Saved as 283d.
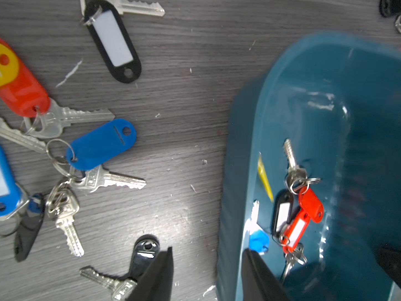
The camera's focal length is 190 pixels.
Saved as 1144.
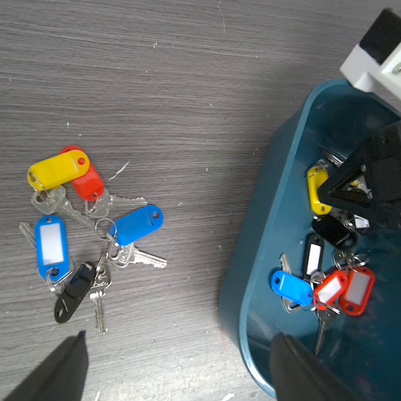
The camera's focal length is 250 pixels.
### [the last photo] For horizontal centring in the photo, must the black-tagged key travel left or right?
right

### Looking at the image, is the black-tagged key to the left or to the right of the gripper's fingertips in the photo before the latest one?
left

